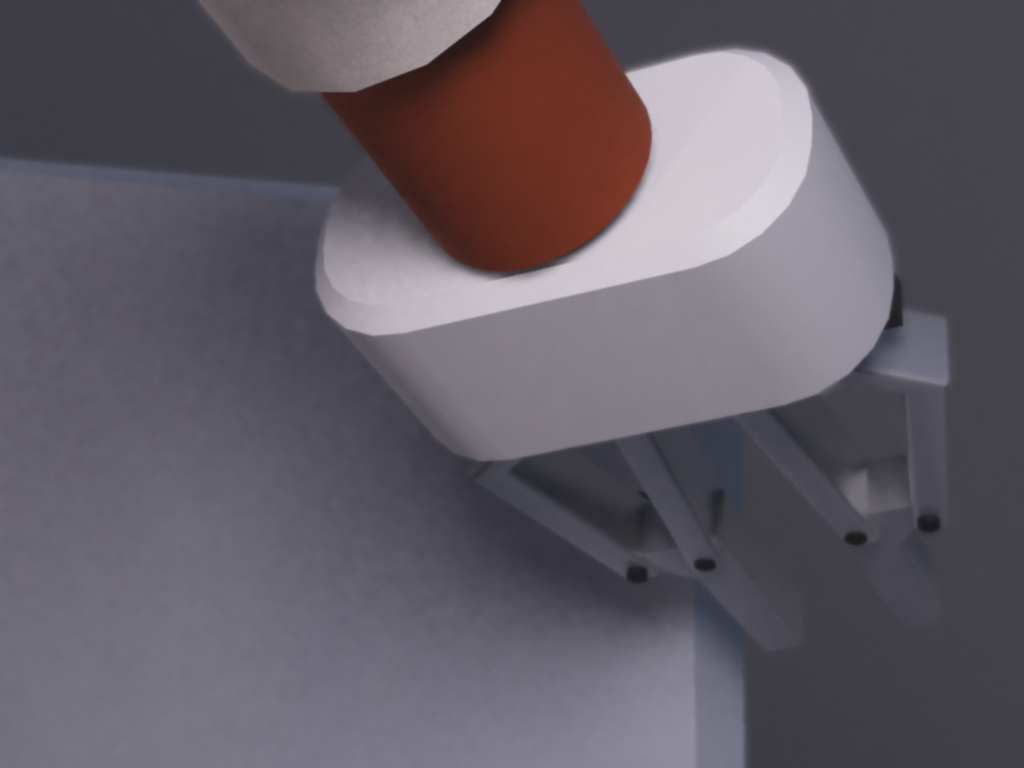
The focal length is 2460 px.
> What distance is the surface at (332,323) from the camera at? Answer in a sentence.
The surface at (332,323) has a depth from the camera of 60.2 centimetres.
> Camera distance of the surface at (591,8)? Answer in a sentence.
The distance between the lens and the surface at (591,8) is 286.7 centimetres.
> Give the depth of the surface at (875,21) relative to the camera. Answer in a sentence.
From where the picture was taken, the surface at (875,21) is about 263.0 centimetres away.
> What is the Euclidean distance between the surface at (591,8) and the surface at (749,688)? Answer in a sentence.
The real-world distance between the surface at (591,8) and the surface at (749,688) is approximately 82.2 centimetres.
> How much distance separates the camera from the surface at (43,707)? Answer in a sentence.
The distance from the camera to the surface at (43,707) is 70.3 centimetres.
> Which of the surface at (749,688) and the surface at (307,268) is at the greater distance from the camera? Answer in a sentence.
Of the two, the surface at (749,688) and the surface at (307,268), the farther is the surface at (749,688).
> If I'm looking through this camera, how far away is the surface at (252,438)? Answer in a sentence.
The surface at (252,438) is at a depth of 62.8 centimetres.
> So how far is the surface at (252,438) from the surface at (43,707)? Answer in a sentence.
Taking depth into account, the surface at (252,438) and the surface at (43,707) are 12.8 centimetres apart.
